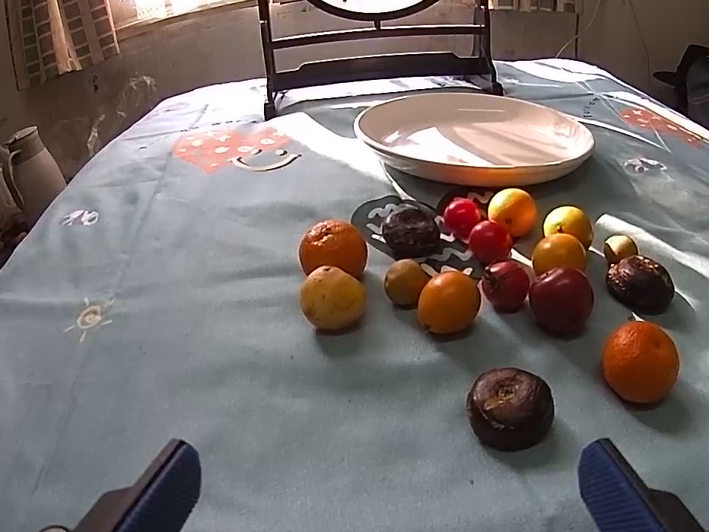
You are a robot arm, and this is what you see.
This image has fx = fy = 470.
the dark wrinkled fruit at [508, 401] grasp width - 0.041 metres
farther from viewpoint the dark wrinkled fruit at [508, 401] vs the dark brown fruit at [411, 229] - the dark brown fruit
